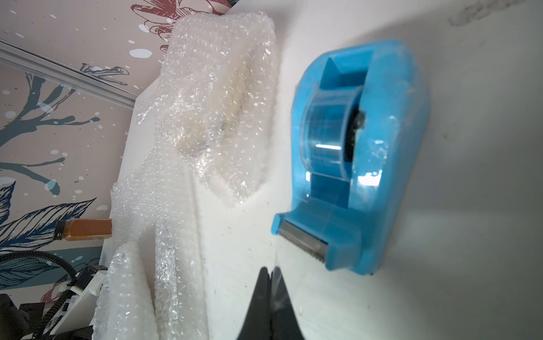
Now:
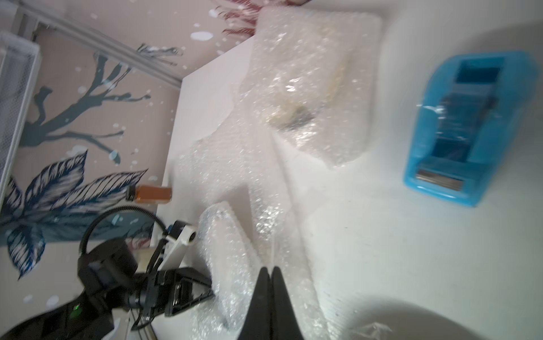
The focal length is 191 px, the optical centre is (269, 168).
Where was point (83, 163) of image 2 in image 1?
[8, 197]
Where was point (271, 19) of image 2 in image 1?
[177, 29]
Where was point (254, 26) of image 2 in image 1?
hidden
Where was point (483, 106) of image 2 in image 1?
[345, 125]
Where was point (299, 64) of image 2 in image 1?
[196, 77]
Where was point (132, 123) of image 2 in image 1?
[76, 148]
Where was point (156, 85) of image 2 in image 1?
[107, 106]
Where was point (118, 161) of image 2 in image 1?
[56, 192]
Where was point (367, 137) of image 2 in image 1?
[268, 164]
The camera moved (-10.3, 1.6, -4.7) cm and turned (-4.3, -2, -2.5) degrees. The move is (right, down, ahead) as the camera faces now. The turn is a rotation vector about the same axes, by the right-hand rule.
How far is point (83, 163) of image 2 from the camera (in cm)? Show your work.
In image 1: (8, 197)
Lens distortion: small
Without the rotation = (8, 197) rotated by (4.3, 2, 2.5) degrees = (27, 171)
Shift in x = 27 - 83 = -56 px
Pixels from centre = 27 - 269 = -242 px
Depth = (focal length · move right - pixels from centre · move ahead) / shift = (191 · (-10.3) - (-242) · (-4.7)) / (-56) = (-1967.3 - 1137.4) / (-56) = -3104.7 / (-56) = 55.4 cm
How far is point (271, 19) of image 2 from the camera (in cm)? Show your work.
In image 1: (177, 29)
Lens distortion: small, but non-square pixels can throw off triangulation
Estimated depth ≈ 28.1 cm
